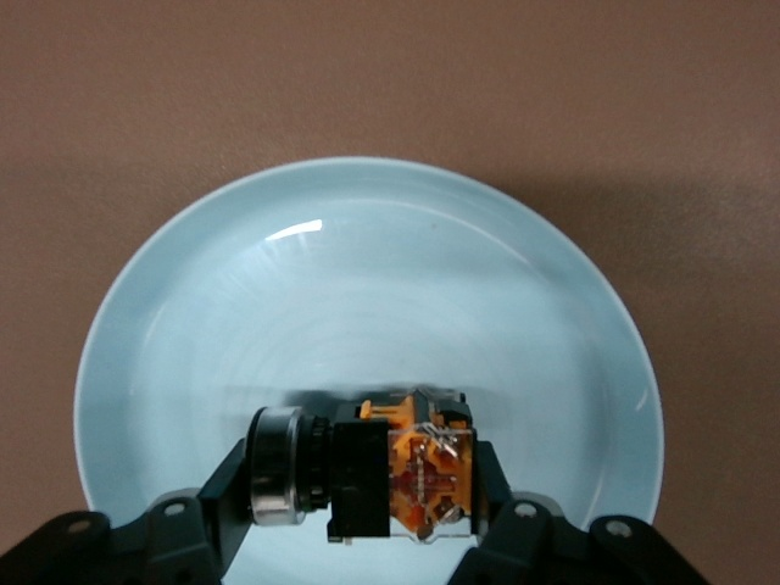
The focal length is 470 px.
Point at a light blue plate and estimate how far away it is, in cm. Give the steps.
Pixel: (339, 274)
Opposite edges: (88, 340), (641, 343)
Apparent size = sqrt((641 - 88)**2 + (343 - 340)**2) = 553 px
Actual size ~ 16.7 cm
Distance = focal length * actual size / apparent size = 470 * 16.7 / 553 = 14.2 cm
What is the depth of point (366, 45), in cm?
14.6
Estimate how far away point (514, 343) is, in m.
0.152
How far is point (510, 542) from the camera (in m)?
0.096
